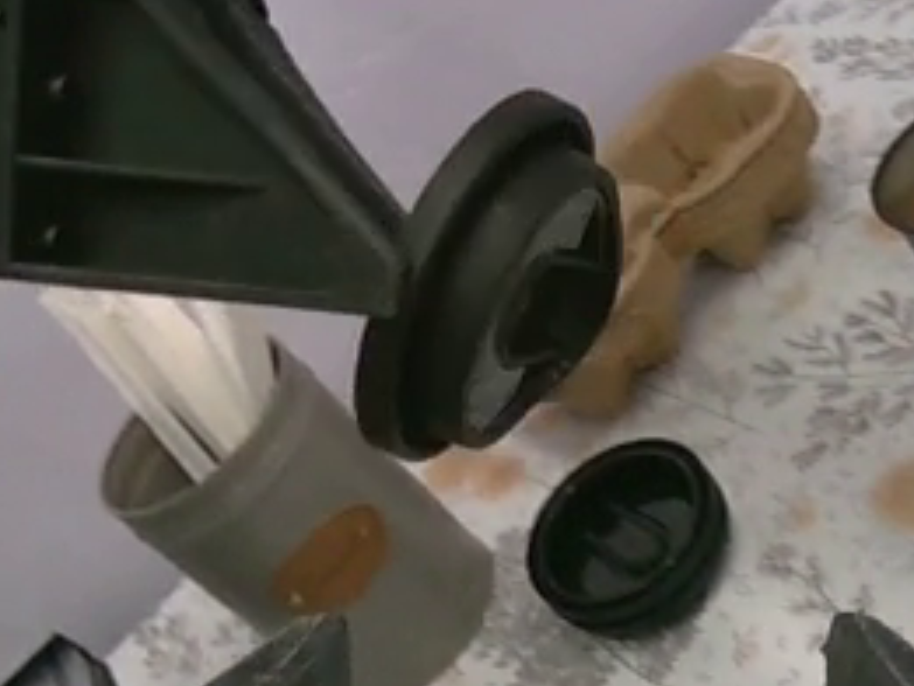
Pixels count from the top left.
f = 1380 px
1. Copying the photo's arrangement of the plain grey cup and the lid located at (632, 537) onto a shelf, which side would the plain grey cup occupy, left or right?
Left.
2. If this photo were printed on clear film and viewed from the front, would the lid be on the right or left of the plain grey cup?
Right.
